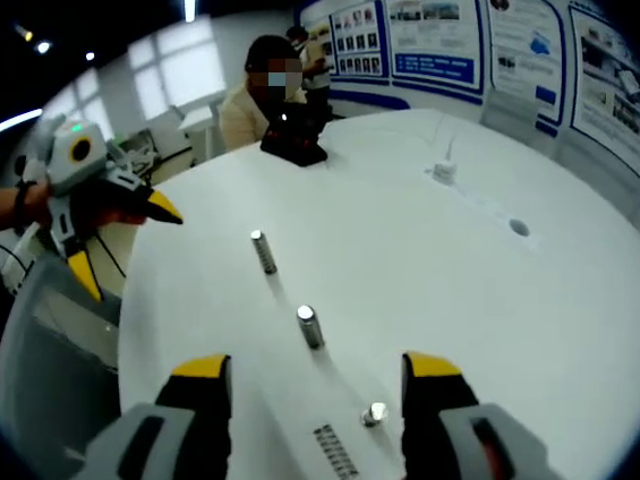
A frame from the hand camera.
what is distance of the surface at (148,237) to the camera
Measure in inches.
15.0 inches.
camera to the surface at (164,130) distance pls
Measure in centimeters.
325.4 centimeters.
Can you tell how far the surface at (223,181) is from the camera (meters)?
0.502 meters.
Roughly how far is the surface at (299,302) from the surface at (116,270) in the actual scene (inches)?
90.2 inches.
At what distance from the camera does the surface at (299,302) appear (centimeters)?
24.3 centimeters.
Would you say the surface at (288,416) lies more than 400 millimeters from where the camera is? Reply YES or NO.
NO.
